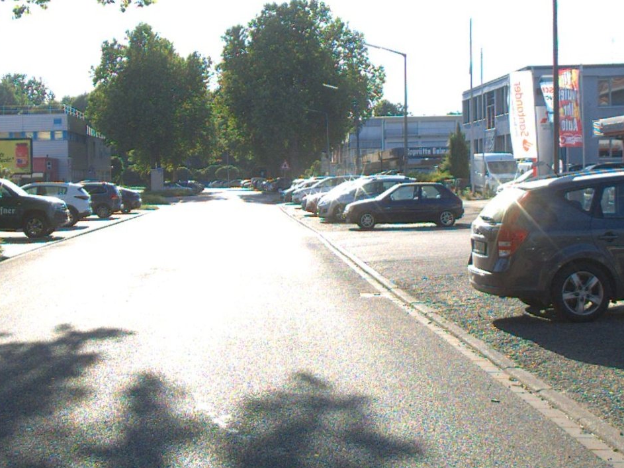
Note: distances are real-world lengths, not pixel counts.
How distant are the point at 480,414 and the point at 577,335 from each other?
350cm

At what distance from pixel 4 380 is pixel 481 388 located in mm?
3793

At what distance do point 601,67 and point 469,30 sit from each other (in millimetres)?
9655

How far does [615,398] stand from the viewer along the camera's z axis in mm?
7858

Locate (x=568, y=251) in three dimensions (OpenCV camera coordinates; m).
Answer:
(2.72, 0.17, 11.53)

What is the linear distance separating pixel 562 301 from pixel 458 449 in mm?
5307

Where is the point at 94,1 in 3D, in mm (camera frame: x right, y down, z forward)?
(-5049, -5149, 24423)

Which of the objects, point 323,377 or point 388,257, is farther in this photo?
point 388,257

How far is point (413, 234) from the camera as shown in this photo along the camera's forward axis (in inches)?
1185

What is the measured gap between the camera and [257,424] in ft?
23.2

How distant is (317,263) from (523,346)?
11.6 meters

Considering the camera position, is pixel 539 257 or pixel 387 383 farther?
pixel 539 257

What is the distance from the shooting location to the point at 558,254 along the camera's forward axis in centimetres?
1154

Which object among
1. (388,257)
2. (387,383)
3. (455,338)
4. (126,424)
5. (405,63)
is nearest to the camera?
(126,424)

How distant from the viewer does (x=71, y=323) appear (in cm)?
1248

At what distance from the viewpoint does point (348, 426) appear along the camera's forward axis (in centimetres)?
697

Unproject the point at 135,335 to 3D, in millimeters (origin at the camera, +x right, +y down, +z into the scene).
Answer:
(-1858, 1014, 11224)

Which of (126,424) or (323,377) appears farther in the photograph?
(323,377)

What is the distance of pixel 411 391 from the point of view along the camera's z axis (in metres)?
8.34

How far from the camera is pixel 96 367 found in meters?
9.05

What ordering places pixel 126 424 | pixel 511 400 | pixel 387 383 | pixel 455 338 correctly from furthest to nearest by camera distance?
1. pixel 455 338
2. pixel 387 383
3. pixel 511 400
4. pixel 126 424

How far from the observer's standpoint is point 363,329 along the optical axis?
1204 centimetres

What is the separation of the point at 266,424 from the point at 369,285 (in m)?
10.5
